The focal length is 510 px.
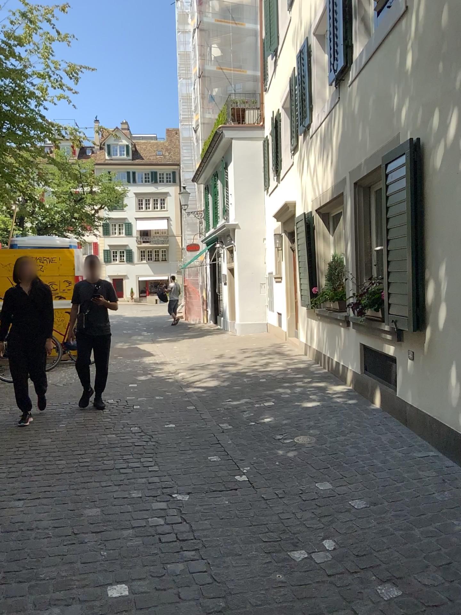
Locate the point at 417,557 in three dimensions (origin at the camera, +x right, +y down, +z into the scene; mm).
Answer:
(906, 1223, 2488)

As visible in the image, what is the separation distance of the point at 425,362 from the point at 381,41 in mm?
2992

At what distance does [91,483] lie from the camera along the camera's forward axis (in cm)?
353

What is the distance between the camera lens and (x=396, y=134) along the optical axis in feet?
14.3

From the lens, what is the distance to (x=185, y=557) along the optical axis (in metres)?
2.53

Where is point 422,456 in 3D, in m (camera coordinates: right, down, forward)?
(1.41, 1.11, 3.76)

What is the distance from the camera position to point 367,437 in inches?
169

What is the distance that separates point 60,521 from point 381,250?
341 centimetres

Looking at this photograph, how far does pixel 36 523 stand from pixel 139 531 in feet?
2.01

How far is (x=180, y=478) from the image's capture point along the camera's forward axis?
363cm

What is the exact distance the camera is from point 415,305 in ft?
13.8

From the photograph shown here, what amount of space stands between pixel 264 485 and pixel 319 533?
0.74m

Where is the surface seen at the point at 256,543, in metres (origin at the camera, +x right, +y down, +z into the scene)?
(0.13, 1.25, 2.69)

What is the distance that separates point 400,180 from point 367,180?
80 cm

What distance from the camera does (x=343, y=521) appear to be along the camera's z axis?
2.89 meters

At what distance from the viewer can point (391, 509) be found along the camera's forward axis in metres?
2.99

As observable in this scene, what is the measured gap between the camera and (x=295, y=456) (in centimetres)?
399
